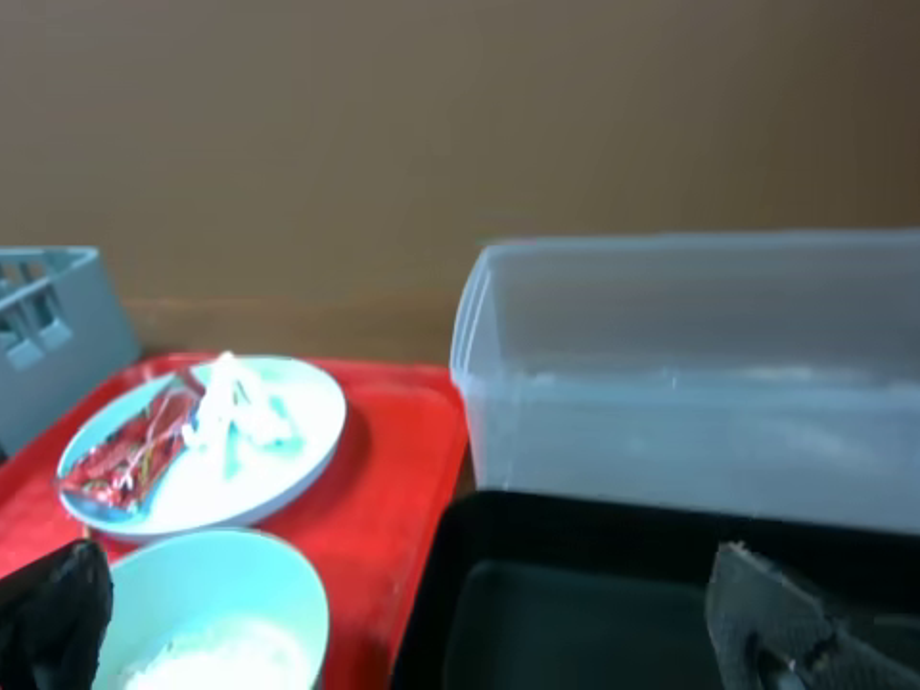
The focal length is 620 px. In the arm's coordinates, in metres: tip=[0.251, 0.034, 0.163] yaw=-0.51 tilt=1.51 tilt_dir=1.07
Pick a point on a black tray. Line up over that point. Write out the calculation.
Black tray: at (564, 581)
Spot straight below the gripper: below the image
Error right in the image ≈ 0.058 m
Error up in the image ≈ 0.142 m
Image right, in the arm's axes = (cos(yaw), sin(yaw)) = (cos(-0.51), sin(-0.51)) = (0.873, -0.488)
Image up, in the arm's axes = (-sin(yaw), cos(yaw)) = (0.488, 0.873)
Move = error right · image right + error up · image up = 0.058 · (0.873, -0.488) + 0.142 · (0.488, 0.873) = (0.120, 0.096) m
Goal = tip + move = (0.251, 0.034) + (0.120, 0.096) = (0.371, 0.130) m
Length of the move = √(0.120² + 0.096²) = 0.154 m
Lined up before moving (within 0.02 m)? 0.154 ≥ 0.02, so no
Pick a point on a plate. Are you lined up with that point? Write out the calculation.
Plate: at (198, 501)
Spot straight below the gripper: below the image
Error right in the image ≈ -0.145 m
Error up in the image ≈ 0.216 m
Image right, in the arm's axes = (cos(yaw), sin(yaw)) = (cos(-0.51), sin(-0.51)) = (0.873, -0.488)
Image up, in the arm's axes = (-sin(yaw), cos(yaw)) = (0.488, 0.873)
Move = error right · image right + error up · image up = -0.145 · (0.873, -0.488) + 0.216 · (0.488, 0.873) = (-0.021, 0.259) m
Goal = tip + move = (0.251, 0.034) + (-0.021, 0.259) = (0.230, 0.293) m
Length of the move = √((-0.021)² + 0.259²) = 0.260 m
Lined up (within 0.02 m)? 0.260 ≥ 0.02, so no
